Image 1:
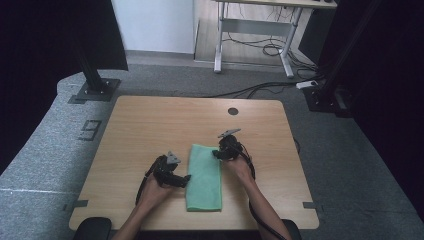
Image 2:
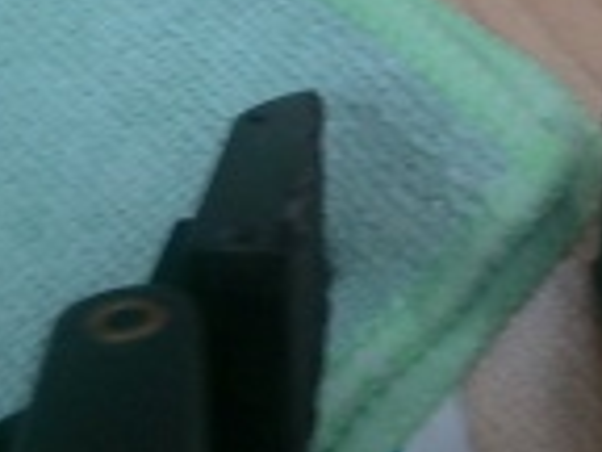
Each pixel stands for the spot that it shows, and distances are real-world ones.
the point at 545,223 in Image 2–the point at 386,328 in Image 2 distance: 1.9 centimeters
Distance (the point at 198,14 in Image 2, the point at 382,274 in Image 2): 3.5 centimeters
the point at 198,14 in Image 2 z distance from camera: 9.8 centimeters
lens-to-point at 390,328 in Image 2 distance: 8.7 centimeters
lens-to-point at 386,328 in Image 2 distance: 8.7 centimeters
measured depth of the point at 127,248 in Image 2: 9.4 centimeters
